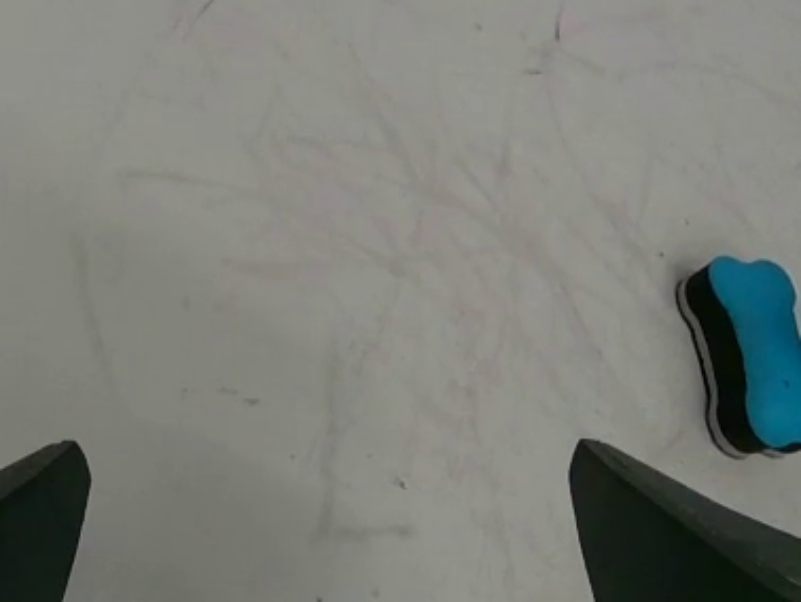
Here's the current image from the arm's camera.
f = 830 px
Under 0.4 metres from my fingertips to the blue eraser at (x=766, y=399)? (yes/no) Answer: yes
